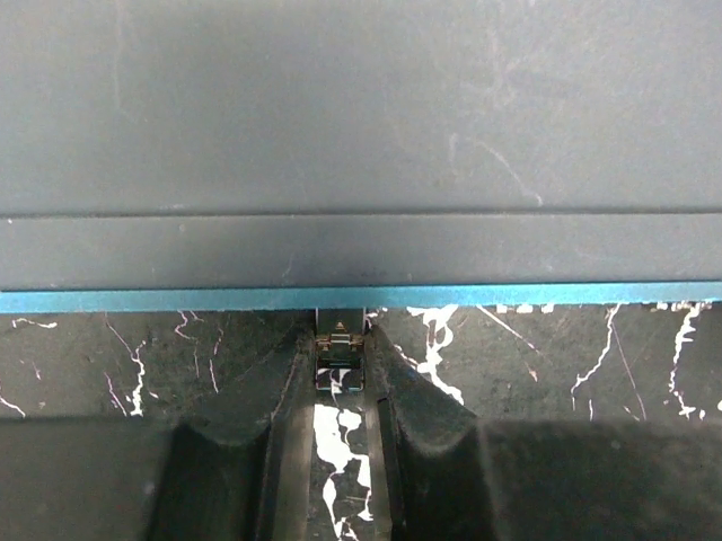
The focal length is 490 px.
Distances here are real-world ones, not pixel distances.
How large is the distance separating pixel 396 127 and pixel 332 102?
0.042 ft

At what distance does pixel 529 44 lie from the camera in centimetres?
8.8

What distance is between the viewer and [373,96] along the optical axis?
0.089m

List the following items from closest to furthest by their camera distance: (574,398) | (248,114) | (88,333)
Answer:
(248,114)
(88,333)
(574,398)

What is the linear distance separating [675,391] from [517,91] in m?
0.137

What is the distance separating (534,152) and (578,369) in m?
0.099

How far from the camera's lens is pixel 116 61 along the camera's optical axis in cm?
8.4

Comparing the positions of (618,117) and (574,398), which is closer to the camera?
(618,117)

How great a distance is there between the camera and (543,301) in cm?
10.6

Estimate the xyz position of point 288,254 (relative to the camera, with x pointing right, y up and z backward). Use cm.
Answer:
(-1.5, 0.3, -9.8)

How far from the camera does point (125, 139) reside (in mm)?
88

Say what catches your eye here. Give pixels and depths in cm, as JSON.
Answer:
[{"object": "small metal plug", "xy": [340, 352], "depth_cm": 14.3}]

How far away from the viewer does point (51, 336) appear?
0.147m

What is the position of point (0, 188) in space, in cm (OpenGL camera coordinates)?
(-6.9, 1.6, -9.0)

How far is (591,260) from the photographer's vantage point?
0.104 meters

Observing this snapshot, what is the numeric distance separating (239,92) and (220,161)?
1.3 cm

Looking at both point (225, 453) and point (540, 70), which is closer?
point (225, 453)

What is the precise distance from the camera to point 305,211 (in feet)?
0.314
